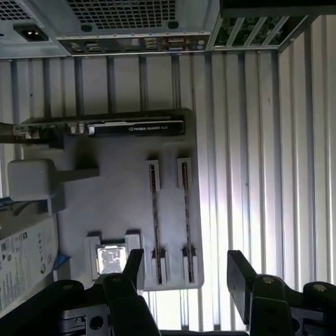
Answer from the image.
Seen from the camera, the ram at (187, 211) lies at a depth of 0.327 metres.
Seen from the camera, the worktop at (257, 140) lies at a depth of 0.330 metres.
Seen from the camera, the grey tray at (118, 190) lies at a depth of 0.327 metres.
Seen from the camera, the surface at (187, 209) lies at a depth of 0.327 metres.
